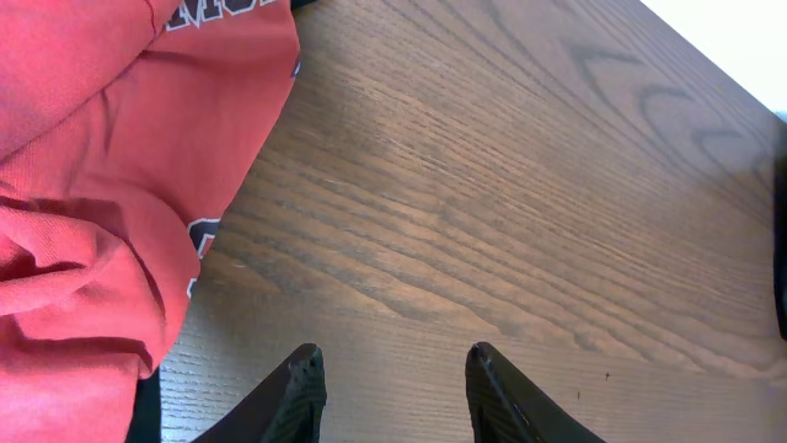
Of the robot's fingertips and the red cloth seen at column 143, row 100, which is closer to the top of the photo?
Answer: The red cloth seen at column 143, row 100 is nearer the top of the photo than the robot's fingertips.
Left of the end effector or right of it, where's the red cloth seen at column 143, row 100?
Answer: My answer: left.
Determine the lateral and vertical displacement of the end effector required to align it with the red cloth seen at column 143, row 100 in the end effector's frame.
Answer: Shift 11.0 cm left and 4.4 cm up.
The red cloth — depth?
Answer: Looks like 17.2 cm.
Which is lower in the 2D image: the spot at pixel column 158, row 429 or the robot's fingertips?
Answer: The spot at pixel column 158, row 429 is lower in the 2D image.
